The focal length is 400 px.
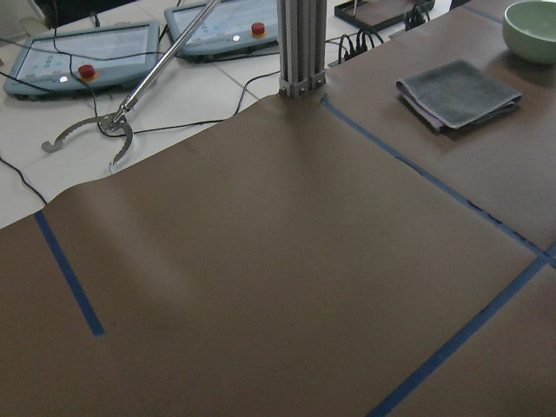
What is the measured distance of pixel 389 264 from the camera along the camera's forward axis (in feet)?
1.36

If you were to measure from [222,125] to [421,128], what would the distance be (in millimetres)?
269

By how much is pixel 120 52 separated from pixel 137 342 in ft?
2.24

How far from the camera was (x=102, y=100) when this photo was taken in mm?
778

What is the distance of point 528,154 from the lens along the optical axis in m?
0.50

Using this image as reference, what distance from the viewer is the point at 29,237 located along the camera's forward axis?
1.478 ft

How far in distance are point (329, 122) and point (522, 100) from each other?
0.28 m

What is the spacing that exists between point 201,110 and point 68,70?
0.30 metres

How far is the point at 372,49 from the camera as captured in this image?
667 mm

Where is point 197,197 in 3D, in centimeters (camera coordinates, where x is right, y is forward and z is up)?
(-9.6, 47.9, 1.6)

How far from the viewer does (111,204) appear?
47.6 centimetres

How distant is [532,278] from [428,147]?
0.655 feet

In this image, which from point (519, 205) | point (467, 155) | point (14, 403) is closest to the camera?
point (14, 403)

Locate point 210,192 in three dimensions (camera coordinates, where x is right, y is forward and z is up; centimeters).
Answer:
(-8.1, 48.3, 2.2)

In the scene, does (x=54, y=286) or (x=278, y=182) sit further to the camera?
(x=278, y=182)

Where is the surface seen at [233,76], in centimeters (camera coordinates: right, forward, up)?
(-9.1, 81.3, 27.0)

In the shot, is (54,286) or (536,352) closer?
(536,352)

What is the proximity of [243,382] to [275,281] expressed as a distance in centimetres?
10.1

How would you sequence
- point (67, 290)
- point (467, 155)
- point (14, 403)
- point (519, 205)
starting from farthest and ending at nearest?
point (467, 155)
point (519, 205)
point (67, 290)
point (14, 403)

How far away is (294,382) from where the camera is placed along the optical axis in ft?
1.13

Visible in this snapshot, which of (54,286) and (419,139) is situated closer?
(54,286)

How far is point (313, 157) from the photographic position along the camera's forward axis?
1.685 feet

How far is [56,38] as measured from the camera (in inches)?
35.16
